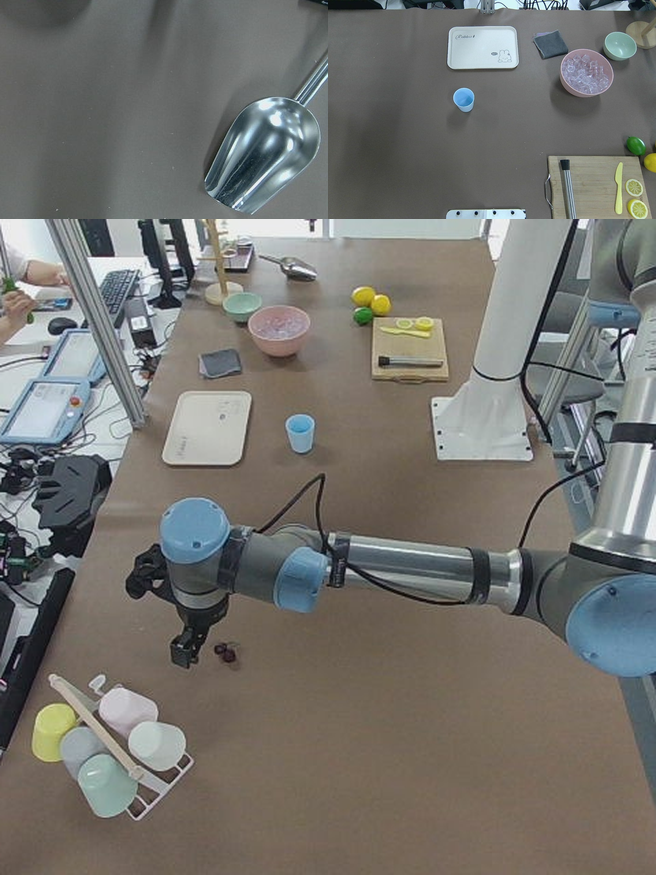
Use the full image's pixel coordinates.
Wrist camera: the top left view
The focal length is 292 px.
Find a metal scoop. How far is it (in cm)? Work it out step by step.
Position in the image: (264, 156)
Endpoints: (260, 99), (313, 158)
Apparent span = sqrt((313 - 260)**2 + (158 - 99)**2) = 79 px
Physical span ~ 9.2 cm
Depth = focal length * physical span / apparent span = 292 * 9.2 / 79 = 34.0 cm
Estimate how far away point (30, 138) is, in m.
0.362
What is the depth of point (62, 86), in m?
0.364
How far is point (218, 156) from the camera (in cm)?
35.1
